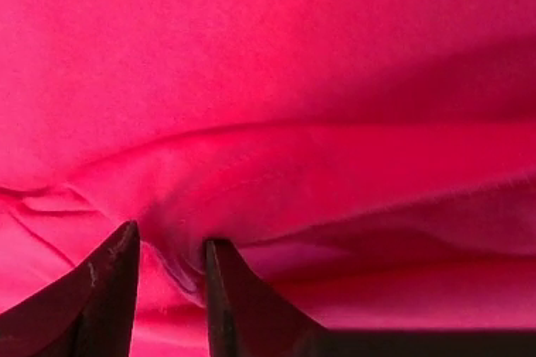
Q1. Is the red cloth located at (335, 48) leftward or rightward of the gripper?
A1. Right!

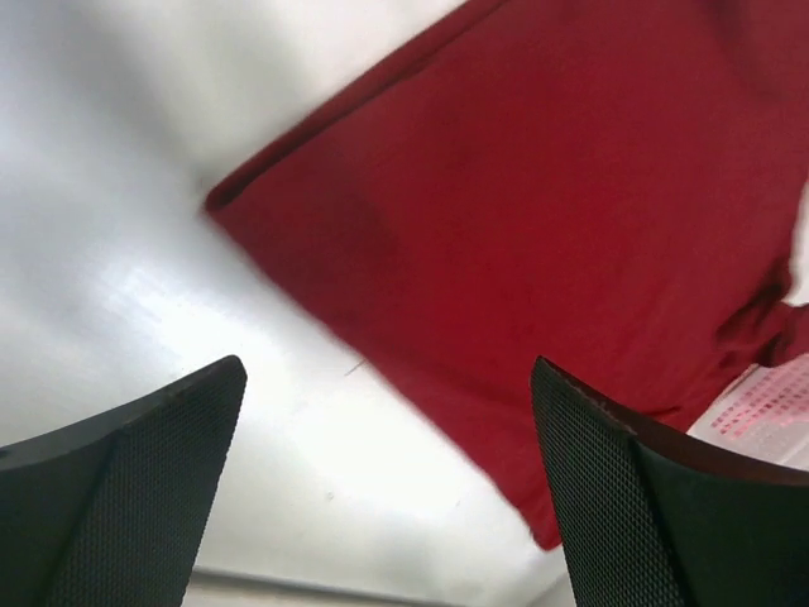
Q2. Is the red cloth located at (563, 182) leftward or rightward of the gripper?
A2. Right!

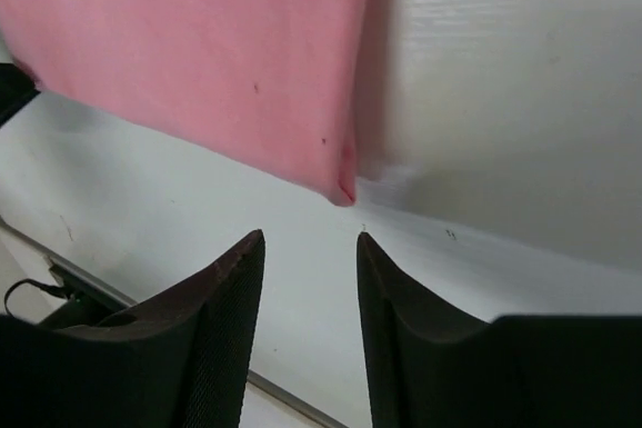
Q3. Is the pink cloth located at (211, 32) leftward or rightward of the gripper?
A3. Left!

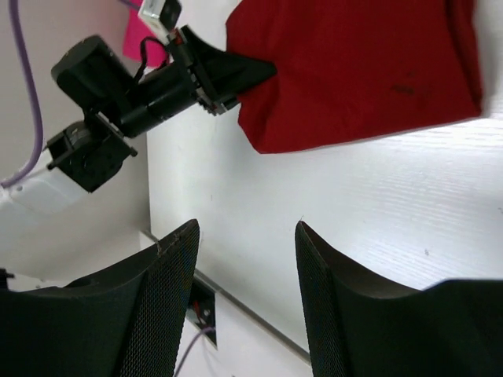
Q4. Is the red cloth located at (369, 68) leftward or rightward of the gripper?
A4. Right!

